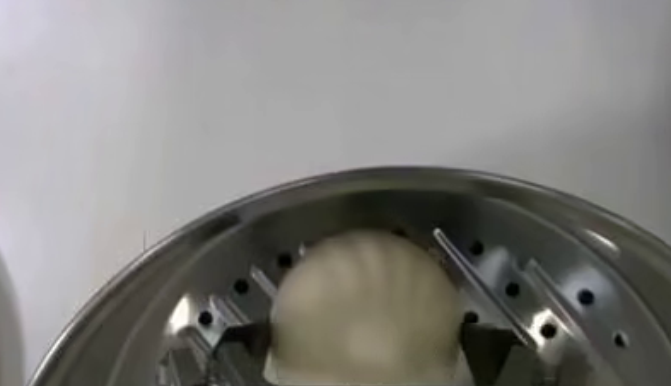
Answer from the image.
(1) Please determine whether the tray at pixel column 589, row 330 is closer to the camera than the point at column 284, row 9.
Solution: yes
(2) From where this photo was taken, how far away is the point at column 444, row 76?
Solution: It's roughly 40.8 cm from the lens.
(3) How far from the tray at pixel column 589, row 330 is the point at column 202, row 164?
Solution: Around 27.6 cm.
